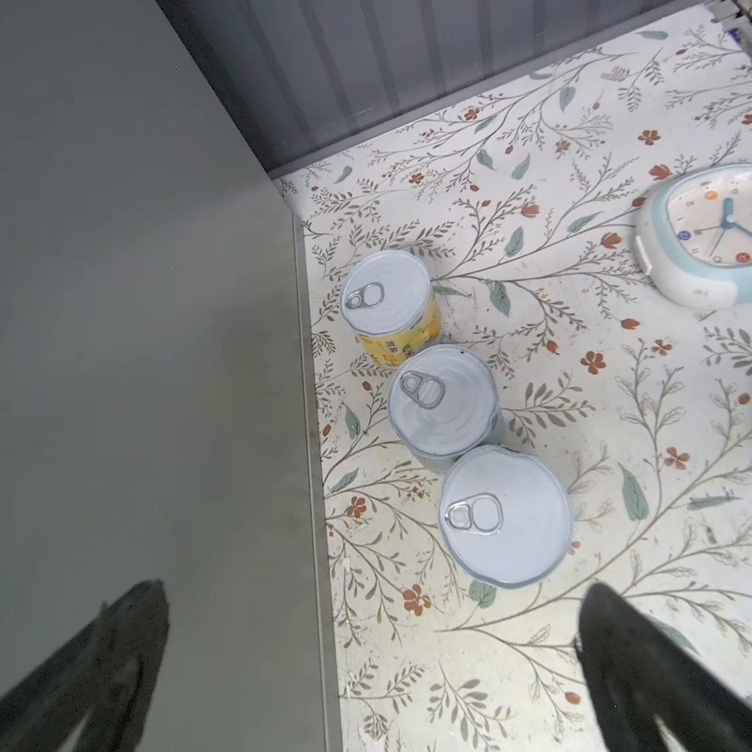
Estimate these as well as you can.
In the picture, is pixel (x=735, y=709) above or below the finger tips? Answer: below
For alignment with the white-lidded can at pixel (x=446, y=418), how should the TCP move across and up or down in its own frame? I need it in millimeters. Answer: right: 51, down: 66
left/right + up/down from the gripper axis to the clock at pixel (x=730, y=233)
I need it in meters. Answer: right: 0.254, up: 0.033
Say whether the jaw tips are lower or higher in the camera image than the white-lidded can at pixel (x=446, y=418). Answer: lower
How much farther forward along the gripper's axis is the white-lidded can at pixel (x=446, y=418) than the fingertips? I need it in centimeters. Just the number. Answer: 17.1
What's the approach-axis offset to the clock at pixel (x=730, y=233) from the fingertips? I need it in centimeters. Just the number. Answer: 23.8
